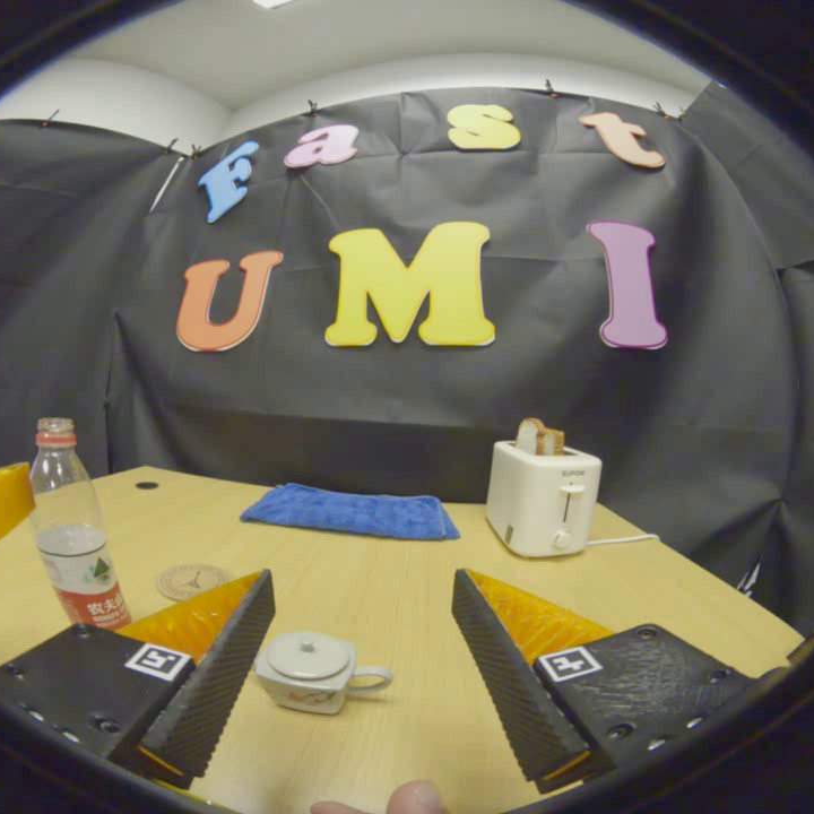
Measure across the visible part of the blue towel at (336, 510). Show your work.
Real size ≈ 35.0 cm
Edges: (257, 503), (450, 520)
Size in pixels = sqrt((450 - 257)^2 + (520 - 503)^2) = 194 px
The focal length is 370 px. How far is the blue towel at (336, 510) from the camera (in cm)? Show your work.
Depth = focal length * real size / size in pixels = 370 * 35.0 / 194 = 66.8 cm
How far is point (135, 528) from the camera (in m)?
0.514
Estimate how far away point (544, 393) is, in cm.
66.2
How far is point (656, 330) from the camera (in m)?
0.538
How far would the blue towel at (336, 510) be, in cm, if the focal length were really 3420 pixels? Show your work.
Depth = focal length * real size / size in pixels = 3420 * 35.0 / 194 = 617.0 cm
